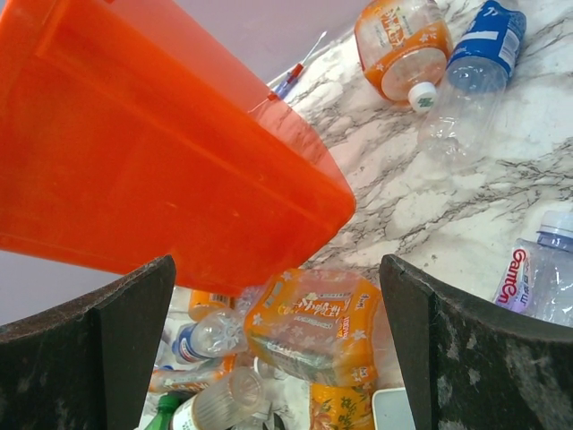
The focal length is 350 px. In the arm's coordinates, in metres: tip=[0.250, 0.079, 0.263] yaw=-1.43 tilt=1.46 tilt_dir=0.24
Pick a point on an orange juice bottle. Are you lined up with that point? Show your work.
Orange juice bottle: pixel (403, 35)
Going straight down, the gripper lands at: (479, 348)
Offset right in the picture: about 0.035 m (measured parallel to the ground, though from here the point appears left of the landing spot)
Offset up in the picture: about 0.348 m
Picture right, in the arm's axes = (cos(yaw), sin(yaw)) = (cos(-1.43), sin(-1.43)) = (0.140, -0.990)
Picture up, in the arm's axes = (-sin(yaw), cos(yaw)) = (0.990, 0.140)
Move = offset right * picture right + offset up * picture up = 0.035 * (0.140, -0.990) + 0.348 * (0.990, 0.140) = (0.349, 0.014) m
Goal = tip + move = (0.250, 0.079) + (0.349, 0.014) = (0.599, 0.093) m
Distance to move = sqrt(0.349^2 + 0.014^2) = 0.349 m
Lined up (within 0.02 m)? 0.349 >= 0.02, so no
